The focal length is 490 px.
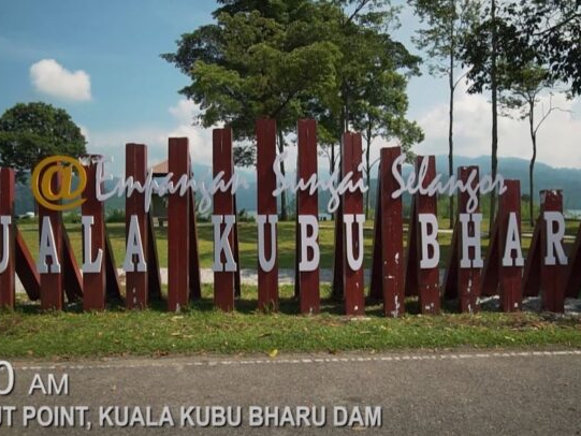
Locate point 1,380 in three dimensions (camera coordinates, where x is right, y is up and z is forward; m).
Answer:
(-2.75, -1.55, 4.54)

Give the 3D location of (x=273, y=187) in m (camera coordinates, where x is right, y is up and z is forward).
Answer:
(-0.26, 0.46, 7.41)

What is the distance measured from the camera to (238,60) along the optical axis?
23.1 m

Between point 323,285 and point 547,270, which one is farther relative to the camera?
point 323,285

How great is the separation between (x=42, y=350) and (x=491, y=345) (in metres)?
5.13

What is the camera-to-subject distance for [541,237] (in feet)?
26.0

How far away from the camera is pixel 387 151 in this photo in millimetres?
7527

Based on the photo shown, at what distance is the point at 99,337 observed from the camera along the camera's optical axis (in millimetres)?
5828

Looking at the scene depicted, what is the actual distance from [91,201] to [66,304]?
181cm

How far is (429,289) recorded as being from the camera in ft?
24.4

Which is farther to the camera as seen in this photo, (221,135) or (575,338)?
(221,135)

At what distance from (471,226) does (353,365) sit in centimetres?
359

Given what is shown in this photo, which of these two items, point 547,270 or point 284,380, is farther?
point 547,270

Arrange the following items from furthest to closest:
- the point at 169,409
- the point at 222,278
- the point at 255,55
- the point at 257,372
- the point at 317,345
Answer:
the point at 255,55 > the point at 222,278 > the point at 317,345 > the point at 257,372 > the point at 169,409

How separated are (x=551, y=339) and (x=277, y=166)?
4.23 metres

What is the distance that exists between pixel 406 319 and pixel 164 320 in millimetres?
3412

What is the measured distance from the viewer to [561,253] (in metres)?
7.79

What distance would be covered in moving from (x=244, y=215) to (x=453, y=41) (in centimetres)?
1921

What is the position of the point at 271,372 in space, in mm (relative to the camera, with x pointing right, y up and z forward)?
(-194, -1515, 4833)

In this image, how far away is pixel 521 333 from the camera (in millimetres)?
6329

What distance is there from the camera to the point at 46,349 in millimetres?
5355

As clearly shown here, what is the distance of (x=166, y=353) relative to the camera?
17.7ft

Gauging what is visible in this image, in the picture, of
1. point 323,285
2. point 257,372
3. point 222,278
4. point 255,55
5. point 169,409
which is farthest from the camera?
point 255,55
